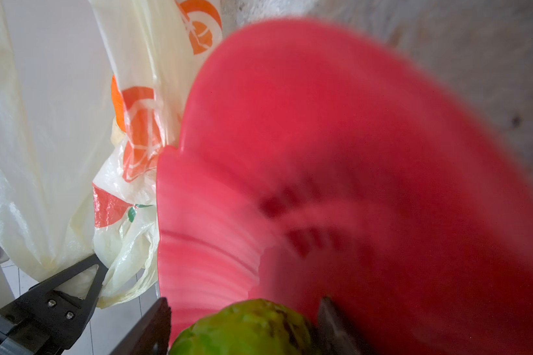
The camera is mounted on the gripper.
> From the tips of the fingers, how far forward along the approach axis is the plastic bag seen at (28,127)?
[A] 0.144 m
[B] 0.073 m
[A] 0.144 m
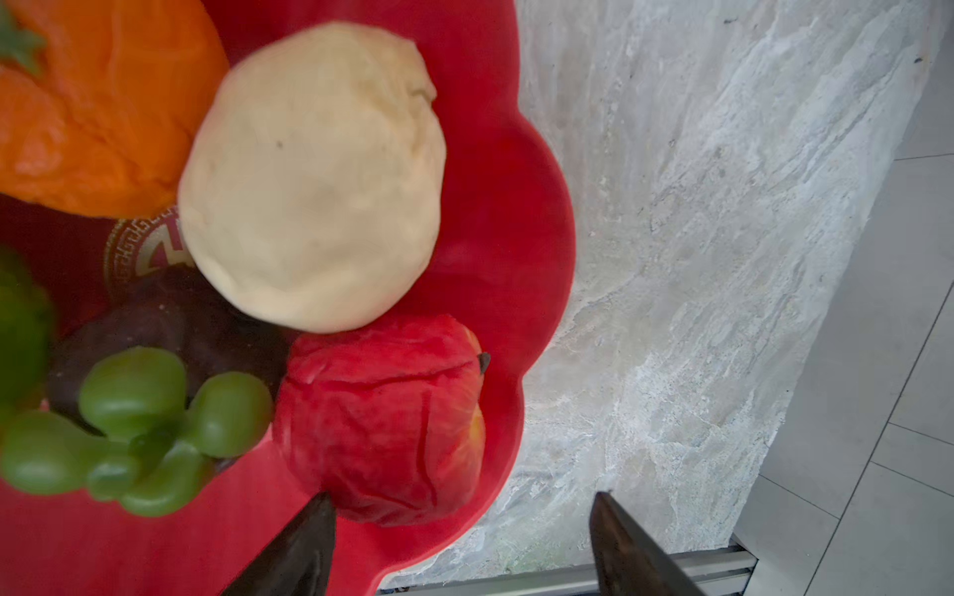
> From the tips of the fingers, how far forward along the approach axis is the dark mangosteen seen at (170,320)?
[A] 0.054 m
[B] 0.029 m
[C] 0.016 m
[C] 0.016 m
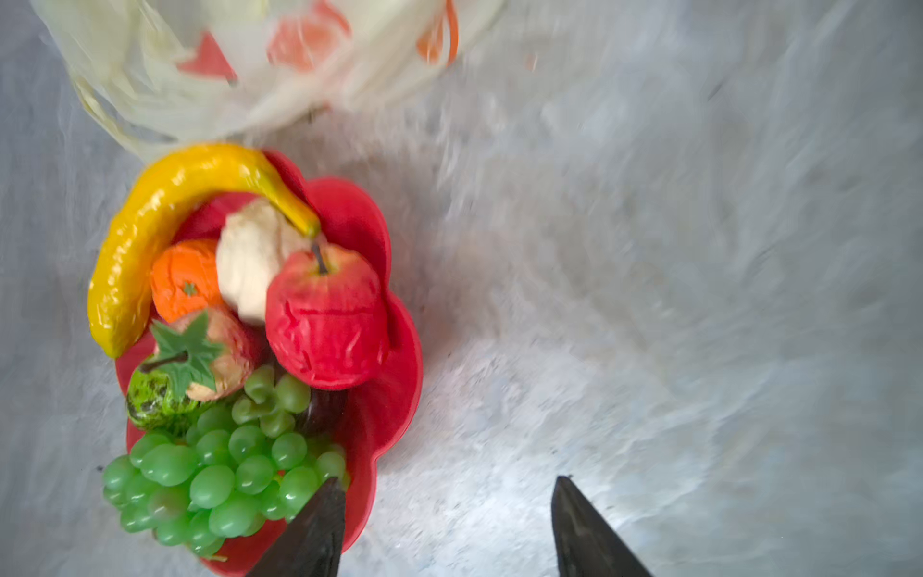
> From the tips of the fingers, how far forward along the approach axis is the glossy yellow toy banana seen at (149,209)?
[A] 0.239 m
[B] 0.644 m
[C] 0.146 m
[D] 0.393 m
[C] 0.146 m
